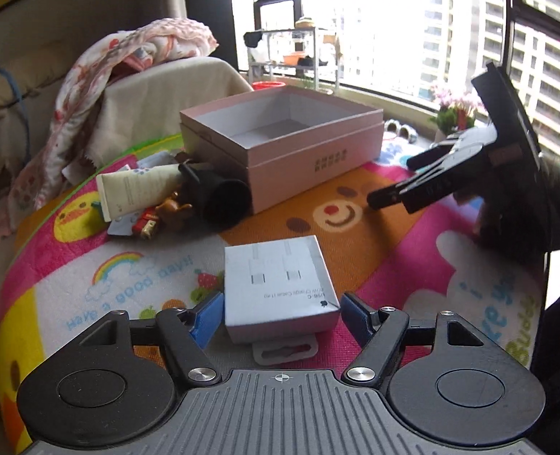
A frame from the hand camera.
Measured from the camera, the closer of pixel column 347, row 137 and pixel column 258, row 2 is pixel column 347, row 137.
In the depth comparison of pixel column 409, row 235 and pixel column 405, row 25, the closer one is pixel column 409, row 235.
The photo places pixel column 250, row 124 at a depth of 40.7 cm.
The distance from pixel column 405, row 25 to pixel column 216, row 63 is 219.0 cm.
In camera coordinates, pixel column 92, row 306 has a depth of 17.1 cm.
